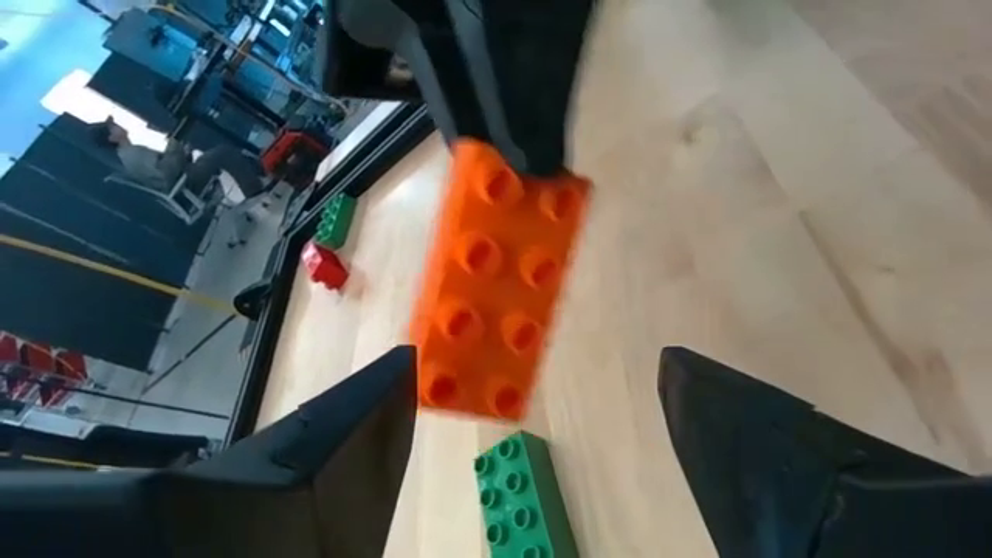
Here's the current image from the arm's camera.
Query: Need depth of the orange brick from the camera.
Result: 11.3 centimetres.
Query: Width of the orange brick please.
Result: 3.0 centimetres.
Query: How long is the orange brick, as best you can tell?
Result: 5.5 centimetres.
